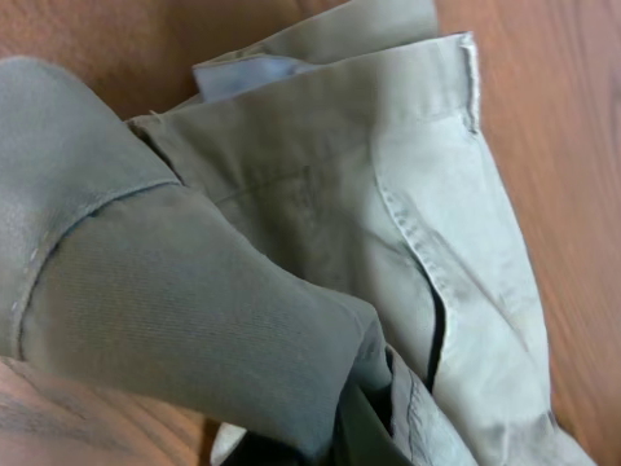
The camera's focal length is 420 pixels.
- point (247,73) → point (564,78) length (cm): 26.8
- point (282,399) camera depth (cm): 7.2
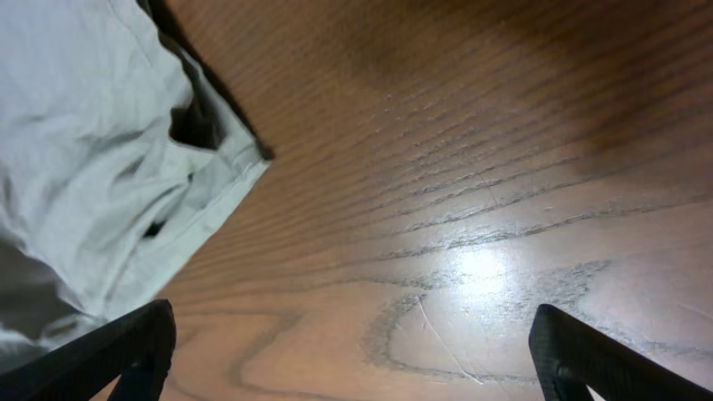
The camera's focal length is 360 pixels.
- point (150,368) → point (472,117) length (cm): 12.9
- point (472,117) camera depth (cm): 13.7
